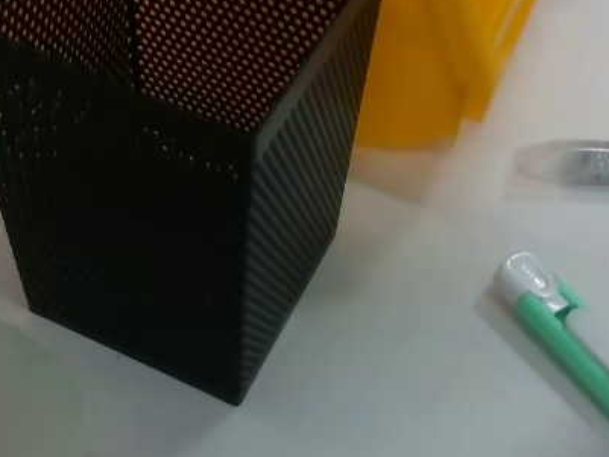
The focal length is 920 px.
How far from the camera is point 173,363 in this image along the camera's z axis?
0.841ft

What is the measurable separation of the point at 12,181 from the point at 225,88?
7.6 cm

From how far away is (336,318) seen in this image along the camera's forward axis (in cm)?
28.2

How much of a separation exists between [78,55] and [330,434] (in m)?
0.12

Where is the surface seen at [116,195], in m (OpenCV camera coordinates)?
(-0.042, -0.008, 0.205)

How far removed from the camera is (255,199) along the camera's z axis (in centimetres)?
19.0

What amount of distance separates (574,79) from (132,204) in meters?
0.21

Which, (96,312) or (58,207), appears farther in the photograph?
(96,312)

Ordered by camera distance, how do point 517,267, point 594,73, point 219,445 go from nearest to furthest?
point 219,445 → point 517,267 → point 594,73

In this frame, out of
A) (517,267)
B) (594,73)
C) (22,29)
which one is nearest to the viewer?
(22,29)

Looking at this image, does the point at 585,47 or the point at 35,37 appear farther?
the point at 585,47

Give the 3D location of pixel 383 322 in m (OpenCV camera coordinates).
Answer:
(0.024, 0.029, 0.283)

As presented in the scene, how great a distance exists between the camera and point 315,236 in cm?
26.6

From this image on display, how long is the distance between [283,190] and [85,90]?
1.97 inches

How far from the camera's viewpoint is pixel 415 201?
314 mm

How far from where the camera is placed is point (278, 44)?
251 millimetres

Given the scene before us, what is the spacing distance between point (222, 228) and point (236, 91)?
0.274 ft

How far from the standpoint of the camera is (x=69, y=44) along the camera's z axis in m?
0.23

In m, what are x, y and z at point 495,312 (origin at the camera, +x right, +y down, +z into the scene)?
(0.059, 0.026, 0.289)

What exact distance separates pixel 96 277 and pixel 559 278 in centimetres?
14.5

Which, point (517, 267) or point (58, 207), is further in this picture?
point (517, 267)

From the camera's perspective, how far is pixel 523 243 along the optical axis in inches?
12.07

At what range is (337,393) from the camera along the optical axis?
0.872 feet
